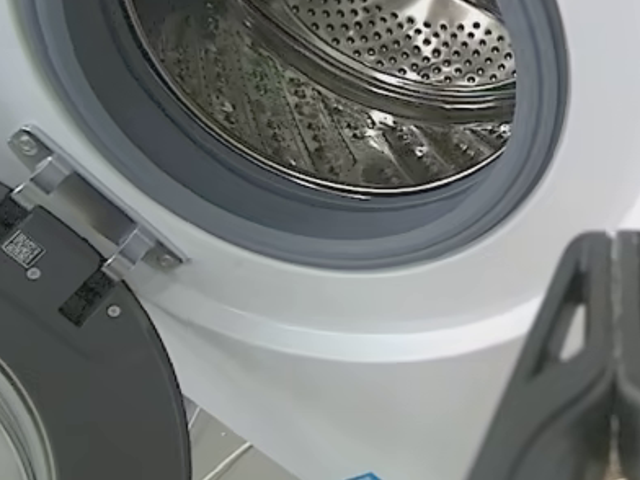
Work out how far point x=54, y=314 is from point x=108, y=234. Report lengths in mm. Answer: 74
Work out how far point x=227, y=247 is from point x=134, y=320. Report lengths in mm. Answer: 82
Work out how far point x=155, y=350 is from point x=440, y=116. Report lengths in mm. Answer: 440
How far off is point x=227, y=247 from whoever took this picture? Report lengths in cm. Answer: 67.4
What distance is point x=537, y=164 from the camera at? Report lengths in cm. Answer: 52.1
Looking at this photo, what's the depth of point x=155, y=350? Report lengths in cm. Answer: 67.4
